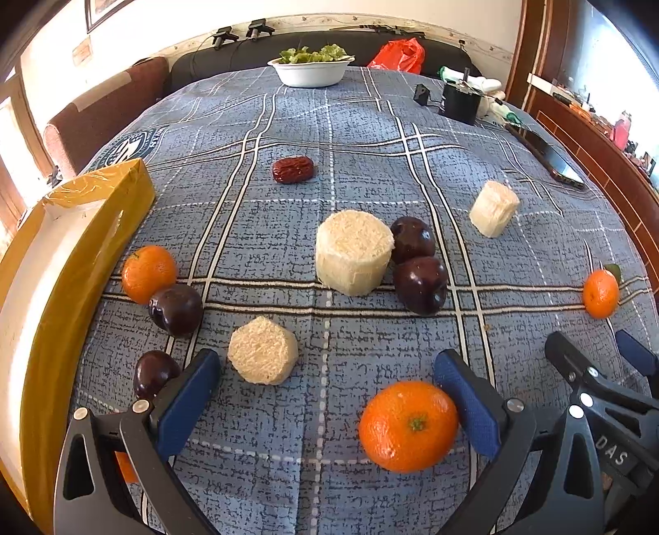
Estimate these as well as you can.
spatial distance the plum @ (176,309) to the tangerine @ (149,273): 0.03 meters.
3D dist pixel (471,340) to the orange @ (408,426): 0.07 meters.
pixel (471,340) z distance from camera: 0.12 meters.
